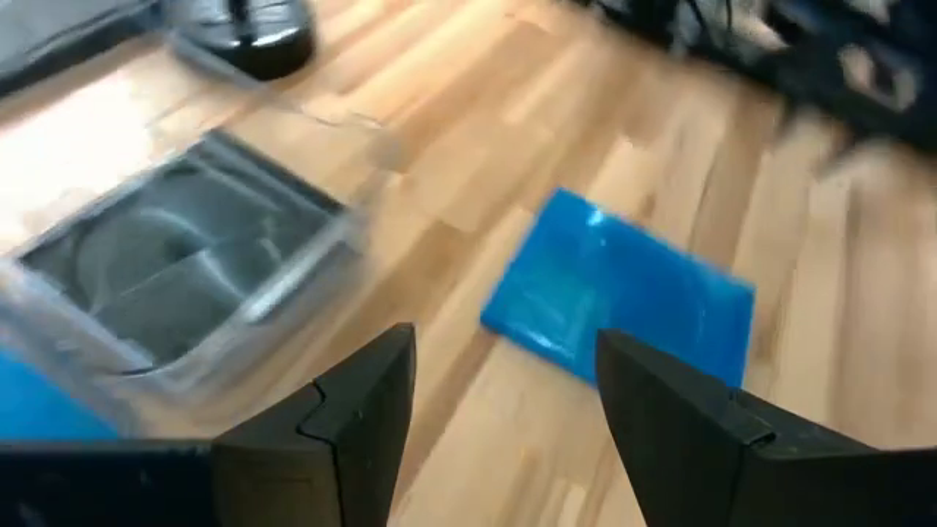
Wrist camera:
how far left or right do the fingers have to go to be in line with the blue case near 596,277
right by 0.082 metres
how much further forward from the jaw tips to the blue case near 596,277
0.237 metres
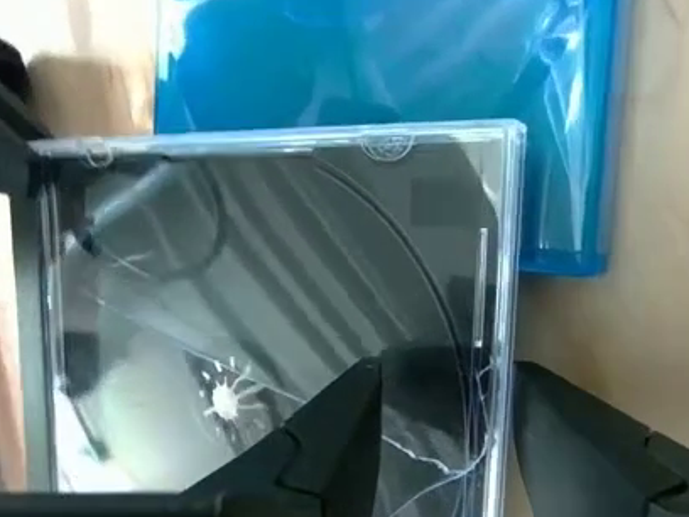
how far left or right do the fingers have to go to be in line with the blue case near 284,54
left by 0.043 metres
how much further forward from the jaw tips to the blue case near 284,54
0.064 metres
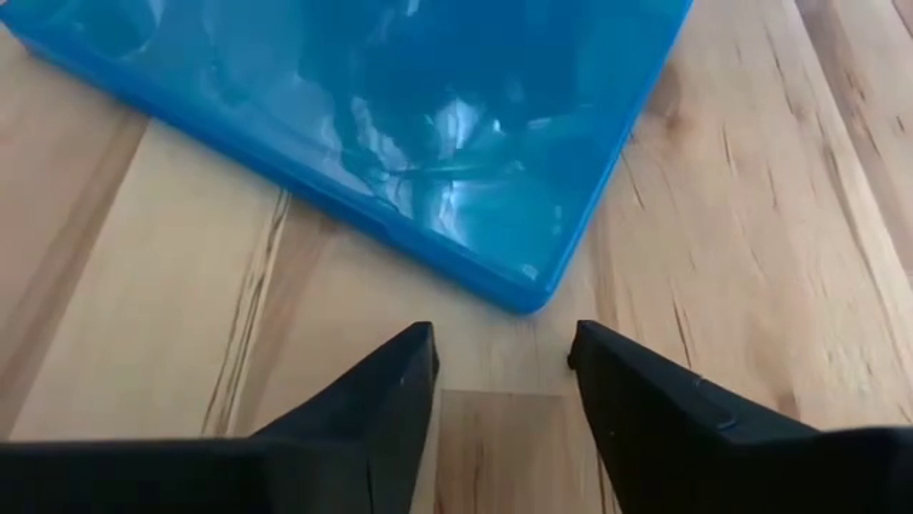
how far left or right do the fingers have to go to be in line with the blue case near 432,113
left by 0.018 metres
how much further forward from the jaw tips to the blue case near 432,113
0.039 metres
